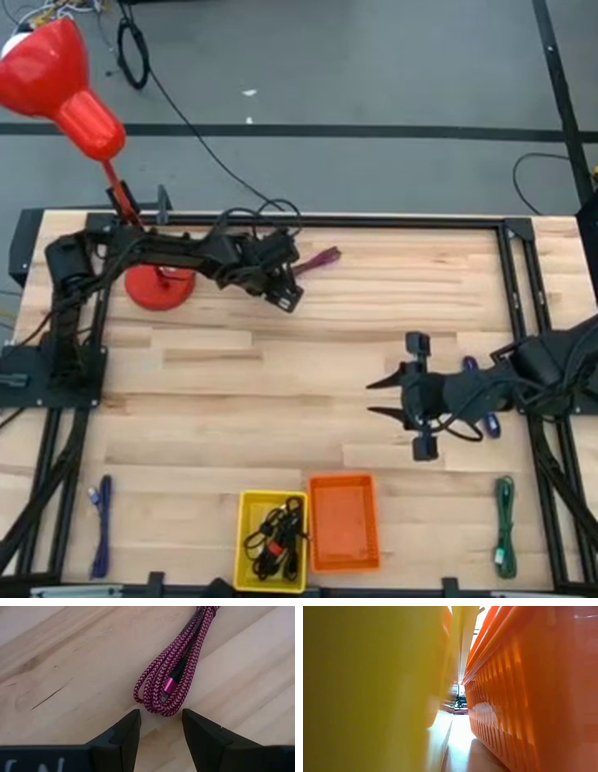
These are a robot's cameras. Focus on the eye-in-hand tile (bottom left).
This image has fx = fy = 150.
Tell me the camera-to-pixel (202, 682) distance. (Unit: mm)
107 mm
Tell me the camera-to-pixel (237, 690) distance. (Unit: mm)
108 mm
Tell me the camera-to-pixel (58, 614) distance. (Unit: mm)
104 mm
